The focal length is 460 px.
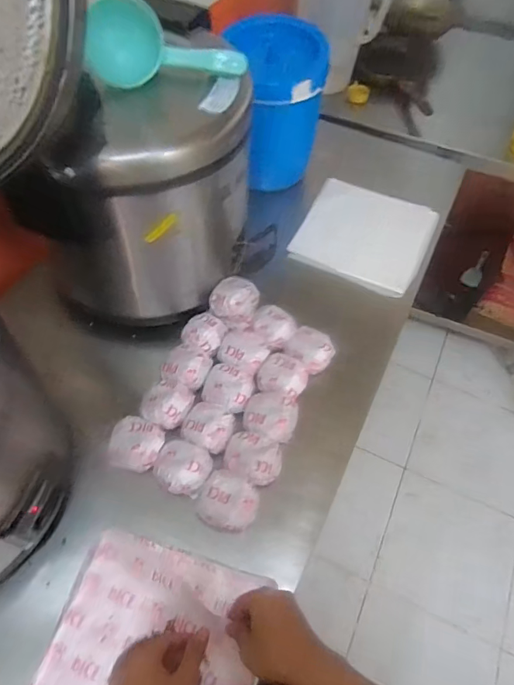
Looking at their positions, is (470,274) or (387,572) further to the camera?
(470,274)

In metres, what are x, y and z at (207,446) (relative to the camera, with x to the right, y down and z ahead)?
(-0.072, 0.154, 0.664)

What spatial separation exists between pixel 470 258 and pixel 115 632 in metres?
1.86

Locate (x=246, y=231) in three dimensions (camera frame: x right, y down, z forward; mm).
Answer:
(-24, -254, 1065)

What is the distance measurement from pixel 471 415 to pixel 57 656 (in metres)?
1.57

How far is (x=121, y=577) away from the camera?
0.60 meters

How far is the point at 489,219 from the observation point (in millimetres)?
1832

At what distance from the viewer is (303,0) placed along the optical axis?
48.26 inches

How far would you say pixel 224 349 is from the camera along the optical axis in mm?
764

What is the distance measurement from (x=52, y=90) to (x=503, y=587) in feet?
5.55

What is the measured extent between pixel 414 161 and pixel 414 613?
4.313 feet

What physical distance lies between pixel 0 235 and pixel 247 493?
0.54 metres

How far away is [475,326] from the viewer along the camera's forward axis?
1.82 m

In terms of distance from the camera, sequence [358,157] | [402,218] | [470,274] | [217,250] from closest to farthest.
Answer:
[217,250], [402,218], [358,157], [470,274]

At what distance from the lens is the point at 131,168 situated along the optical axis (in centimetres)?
58.0

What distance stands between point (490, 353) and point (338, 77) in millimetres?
1162

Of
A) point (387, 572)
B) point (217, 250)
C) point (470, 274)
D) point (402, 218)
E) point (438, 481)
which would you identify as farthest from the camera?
point (470, 274)

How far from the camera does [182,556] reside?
0.62m

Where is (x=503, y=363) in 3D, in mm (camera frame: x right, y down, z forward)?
(974, 86, 1801)

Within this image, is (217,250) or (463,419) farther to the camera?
(463,419)

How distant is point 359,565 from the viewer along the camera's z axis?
1.38 m

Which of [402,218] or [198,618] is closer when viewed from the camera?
[198,618]

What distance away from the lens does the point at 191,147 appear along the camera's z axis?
1.962 feet
